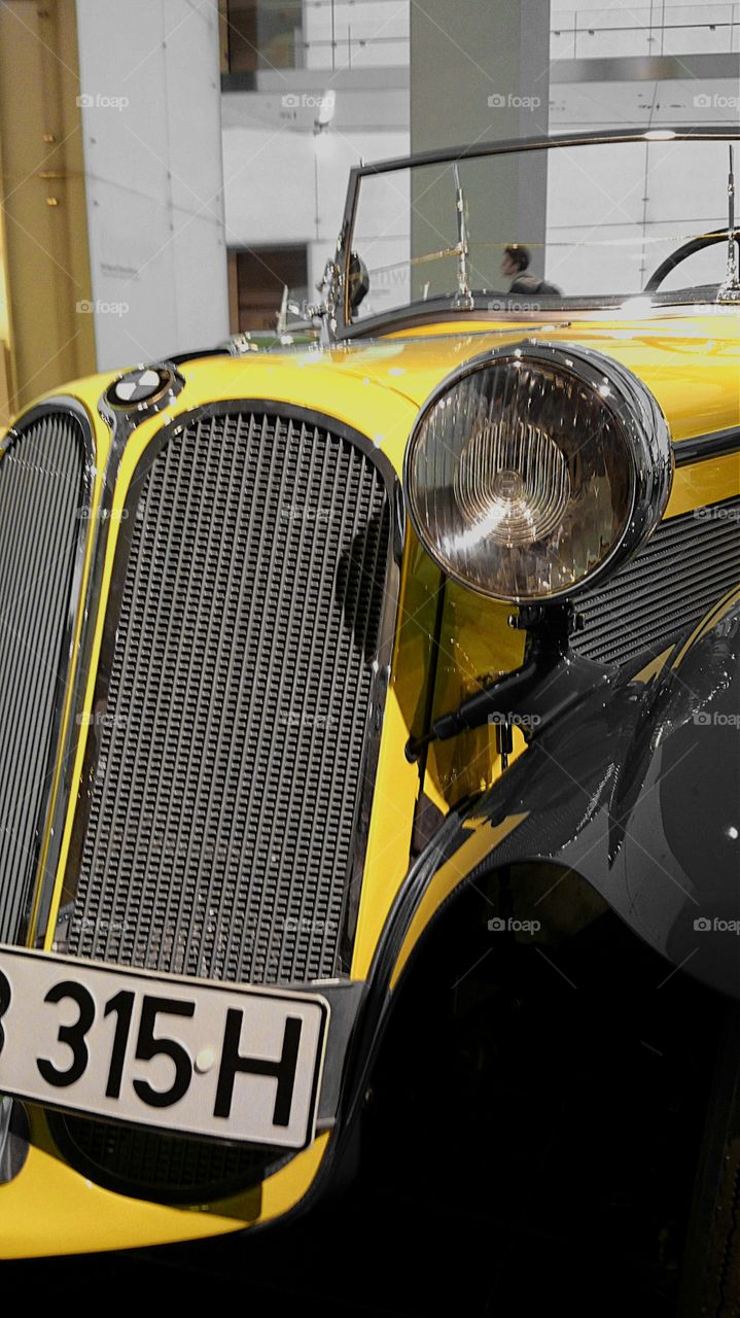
(1) Can you tell how far the headlight lens at pixel (537, 470) is from the camera?
Solution: Its depth is about 142 centimetres.
(2) Is the distance from the camera to the chrome headlight rim at pixel (630, 424) smaller than the distance from the camera to point (125, 486)?
Solution: Yep.
(3) which is nearer, the chrome grille at pixel (235, 704) or the wiper arm at pixel (461, 250)
Solution: Going with the chrome grille.
(4) I want to know how far the grille surround trim at pixel (382, 631) is from the camera.
Solution: 154 centimetres, roughly.
(5) So is point (700, 704) further from the camera than 300 centimetres, would you say?
Solution: Nope.
